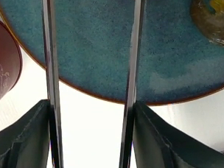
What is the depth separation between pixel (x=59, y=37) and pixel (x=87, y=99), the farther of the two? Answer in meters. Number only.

0.045

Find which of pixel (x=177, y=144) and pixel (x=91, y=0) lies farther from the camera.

pixel (x=91, y=0)

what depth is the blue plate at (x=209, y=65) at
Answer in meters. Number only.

0.209

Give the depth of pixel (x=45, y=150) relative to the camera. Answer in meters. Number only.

0.129

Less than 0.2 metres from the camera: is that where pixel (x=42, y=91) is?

No

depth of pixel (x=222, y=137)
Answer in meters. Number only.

0.260

